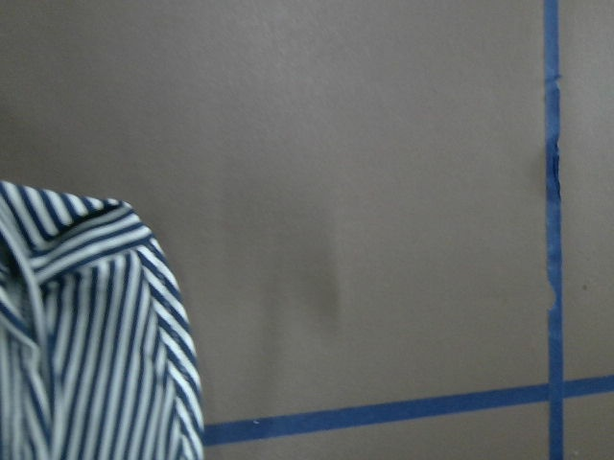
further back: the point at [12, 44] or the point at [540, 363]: the point at [540, 363]
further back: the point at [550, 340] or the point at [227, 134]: the point at [550, 340]
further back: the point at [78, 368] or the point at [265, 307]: the point at [265, 307]
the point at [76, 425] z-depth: 18 centimetres
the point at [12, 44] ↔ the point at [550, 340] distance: 30 centimetres
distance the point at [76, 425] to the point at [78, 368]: 2 centimetres
